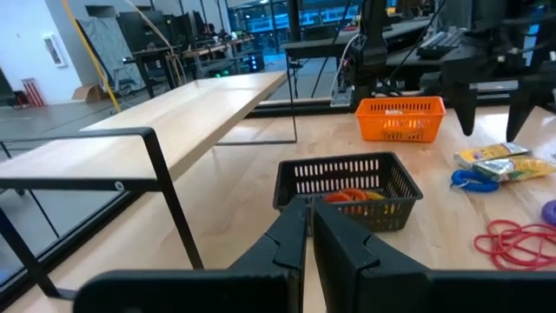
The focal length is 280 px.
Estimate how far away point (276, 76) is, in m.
0.493
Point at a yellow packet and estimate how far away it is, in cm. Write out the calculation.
Location: (522, 168)
Opposite edges: (512, 156), (516, 180)
Size in the image = √((516 − 512)² + (180 − 156)²) = 24 px
True size ≈ 3.3 cm
Distance from the camera = focal length × true size / size in the image = 280 × 3.3 / 24 = 38.5 cm
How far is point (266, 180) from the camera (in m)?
0.469
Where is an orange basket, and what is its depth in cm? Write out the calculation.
Location: (402, 118)
Opposite edges: (358, 119), (441, 119)
Size in the image = 441 − 358 = 83 px
True size ≈ 14.1 cm
Distance from the camera = focal length × true size / size in the image = 280 × 14.1 / 83 = 47.6 cm
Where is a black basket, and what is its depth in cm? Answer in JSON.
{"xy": [311, 177], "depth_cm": 39.7}
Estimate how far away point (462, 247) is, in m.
0.284
